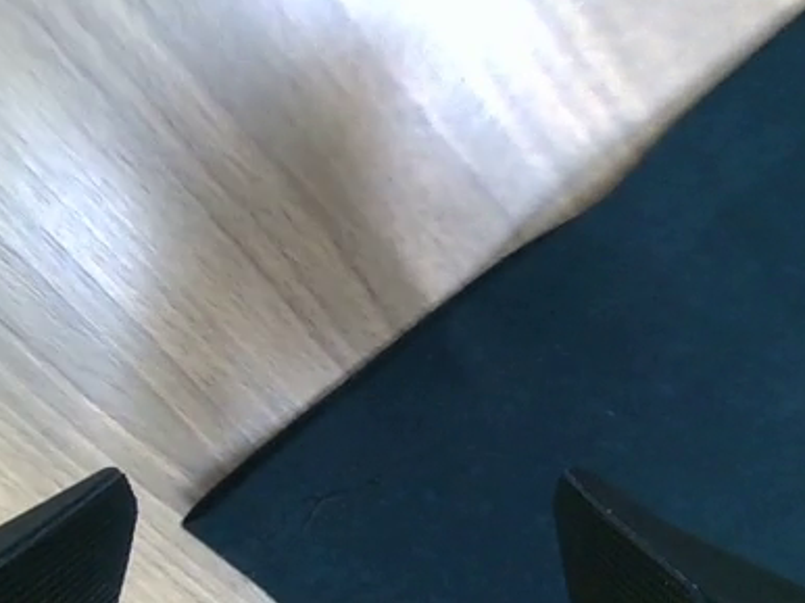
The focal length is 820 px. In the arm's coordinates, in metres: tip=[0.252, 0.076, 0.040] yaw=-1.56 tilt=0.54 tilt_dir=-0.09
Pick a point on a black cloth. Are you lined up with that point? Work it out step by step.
Black cloth: pixel (776, 336)
Going straight down, the gripper lands at: (336, 406)
Gap right in the picture: about 0.099 m
Gap up in the picture: about 0.014 m
Picture right, in the arm's axes = (cos(yaw), sin(yaw)) = (cos(-1.56), sin(-1.56)) = (0.011, -1.000)
Picture up, in the arm's axes = (-sin(yaw), cos(yaw)) = (1.000, 0.011)
Move = gap right * picture right + gap up * picture up = 0.099 * (0.011, -1.000) + 0.014 * (1.000, 0.011) = (0.015, -0.099) m
Target = tip + move = (0.252, 0.076) + (0.015, -0.099) = (0.267, -0.023) m
Length of the move = sqrt(0.015^2 + (-0.099)^2) = 0.100 m
Lined up (within 0.02 m)? 0.100 >= 0.02, so no
